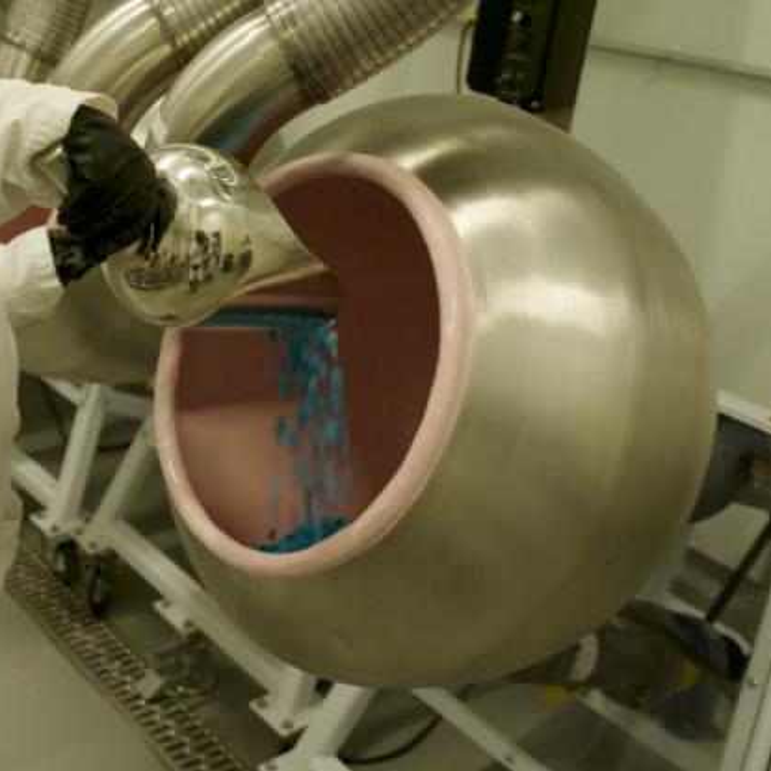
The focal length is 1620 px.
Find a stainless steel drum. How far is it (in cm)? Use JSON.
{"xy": [456, 402], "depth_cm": 201.1}
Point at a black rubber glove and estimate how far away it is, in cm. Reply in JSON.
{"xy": [110, 190], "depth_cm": 187.5}
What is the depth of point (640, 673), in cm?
299.1
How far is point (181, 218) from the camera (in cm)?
197.1
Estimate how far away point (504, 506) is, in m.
2.03
